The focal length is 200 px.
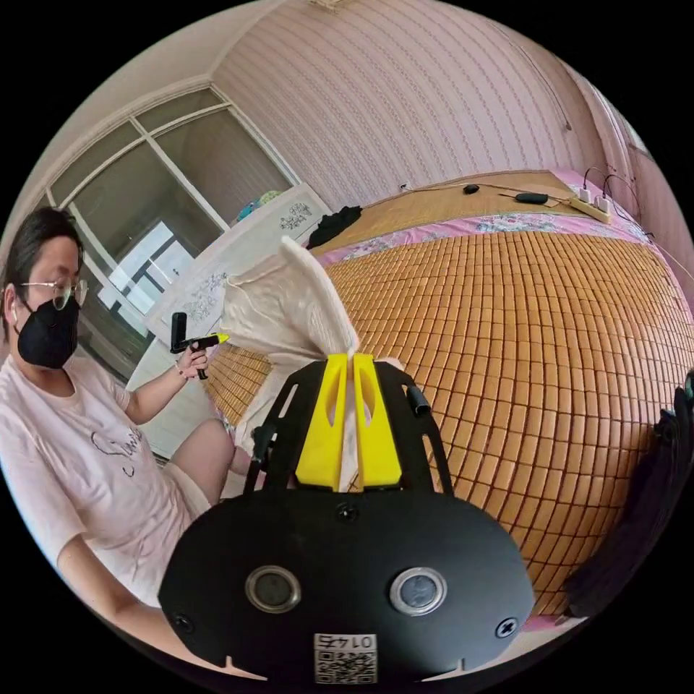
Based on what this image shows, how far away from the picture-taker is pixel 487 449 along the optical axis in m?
0.23

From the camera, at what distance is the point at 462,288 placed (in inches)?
17.07

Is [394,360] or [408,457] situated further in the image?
[394,360]

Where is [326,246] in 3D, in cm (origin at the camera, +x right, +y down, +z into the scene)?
(-14.8, -74.8, 129.6)

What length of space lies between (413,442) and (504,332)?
0.37 m

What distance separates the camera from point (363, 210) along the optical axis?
153.4 cm

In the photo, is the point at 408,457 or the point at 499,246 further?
the point at 499,246

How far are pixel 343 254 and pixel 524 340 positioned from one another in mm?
941

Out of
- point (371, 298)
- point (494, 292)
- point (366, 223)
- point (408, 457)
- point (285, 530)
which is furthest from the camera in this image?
point (366, 223)

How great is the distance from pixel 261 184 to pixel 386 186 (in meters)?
1.51

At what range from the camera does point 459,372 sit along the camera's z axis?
319 mm

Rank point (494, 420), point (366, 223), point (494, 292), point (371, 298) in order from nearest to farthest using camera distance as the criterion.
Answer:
point (494, 420), point (494, 292), point (371, 298), point (366, 223)

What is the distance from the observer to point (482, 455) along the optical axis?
225mm

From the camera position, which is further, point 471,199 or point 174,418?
point 174,418

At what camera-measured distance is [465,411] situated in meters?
0.28

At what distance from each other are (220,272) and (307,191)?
1213 mm

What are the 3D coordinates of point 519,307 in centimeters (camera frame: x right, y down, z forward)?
(34.7, -9.4, 31.8)

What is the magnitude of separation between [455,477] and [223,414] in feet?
2.48

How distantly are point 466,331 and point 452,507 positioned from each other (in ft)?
1.29

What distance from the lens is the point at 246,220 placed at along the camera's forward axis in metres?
1.34

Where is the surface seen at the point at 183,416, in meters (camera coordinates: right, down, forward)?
(-1.329, 0.504, 1.285)

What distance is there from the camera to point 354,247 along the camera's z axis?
3.244ft

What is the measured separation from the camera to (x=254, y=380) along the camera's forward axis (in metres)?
0.67
